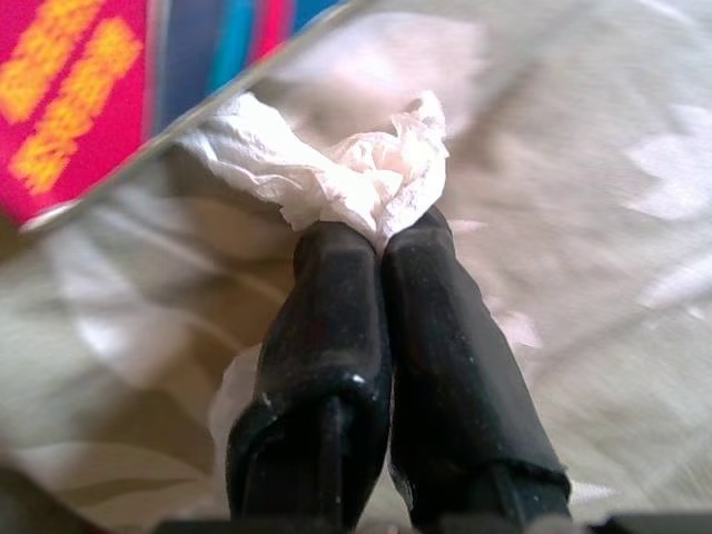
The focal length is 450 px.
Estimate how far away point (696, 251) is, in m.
0.108
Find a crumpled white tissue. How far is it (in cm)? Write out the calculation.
Position in the image: (356, 179)
Opposite edges: (213, 172), (445, 169)
Apparent size = sqrt((445 - 213)**2 + (172 - 169)**2) = 232 px
Real size ~ 4.9 cm
Depth = focal length * real size / apparent size = 450 * 4.9 / 232 = 9.5 cm
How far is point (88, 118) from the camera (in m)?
0.071
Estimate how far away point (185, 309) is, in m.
0.097
